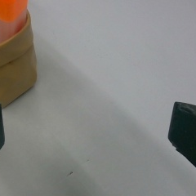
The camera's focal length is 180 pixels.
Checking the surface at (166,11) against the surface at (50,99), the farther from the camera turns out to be the surface at (166,11).
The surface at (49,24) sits 23.2 cm from the camera.
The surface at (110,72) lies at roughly 21.1 cm from the camera.
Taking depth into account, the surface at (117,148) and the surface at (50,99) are 7.9 cm apart.
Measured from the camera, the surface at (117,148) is 16.6 cm away.
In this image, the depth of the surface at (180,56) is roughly 25.1 cm.
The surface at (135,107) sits 19.4 cm from the camera.
